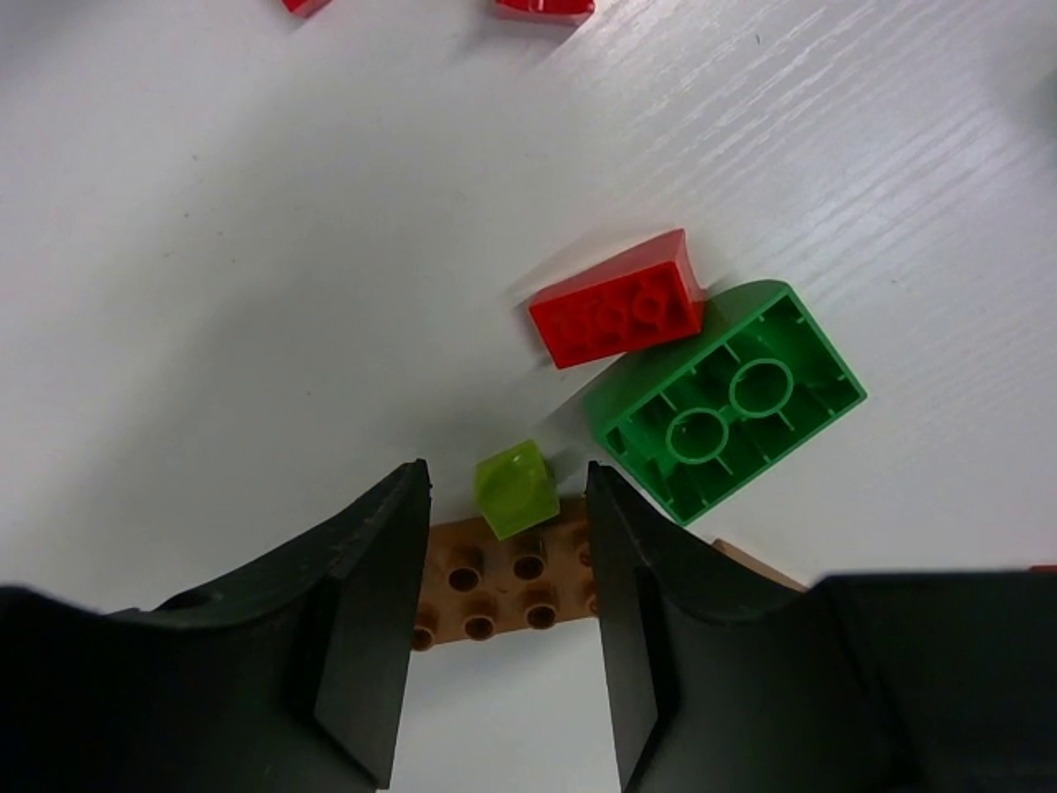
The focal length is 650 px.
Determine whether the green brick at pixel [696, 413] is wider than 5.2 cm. no
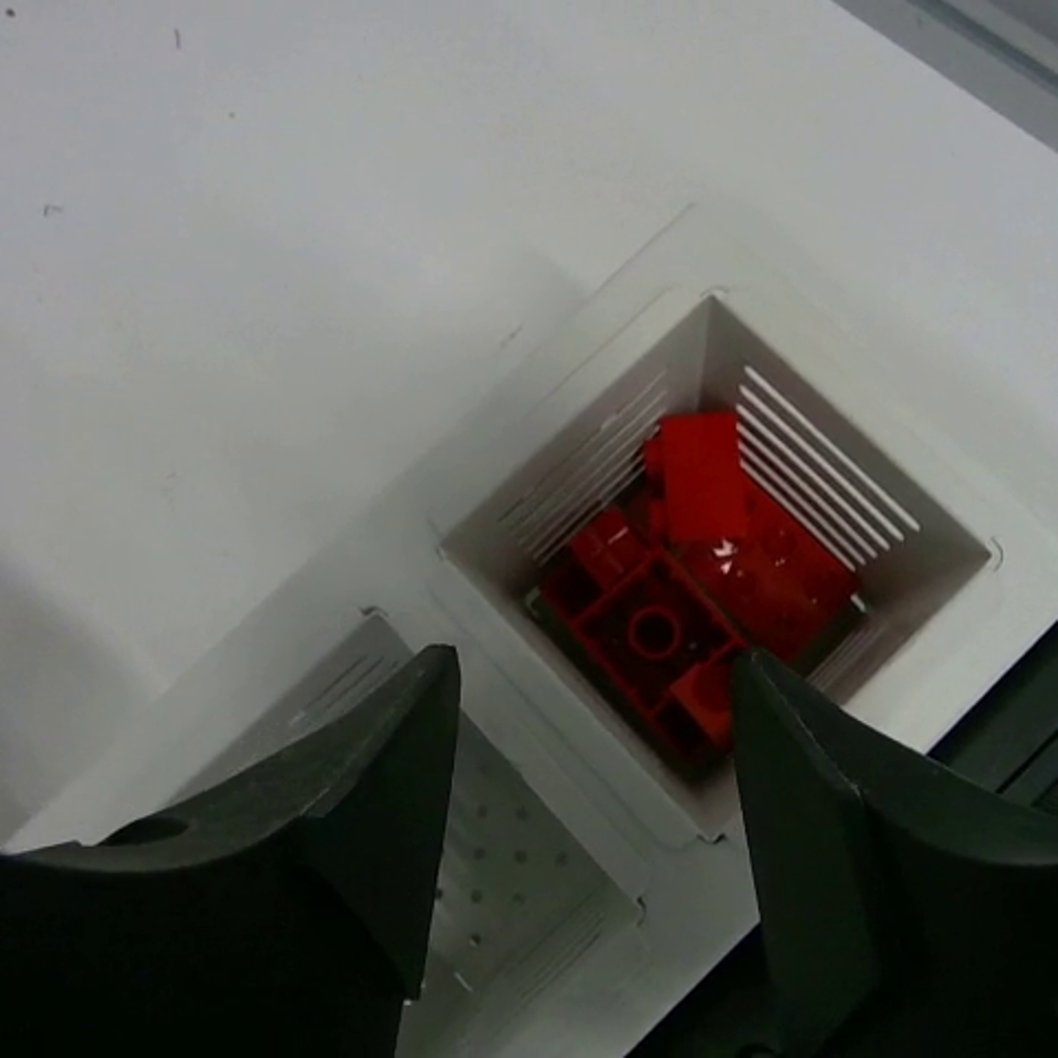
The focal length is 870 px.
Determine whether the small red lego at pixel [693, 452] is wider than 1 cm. yes
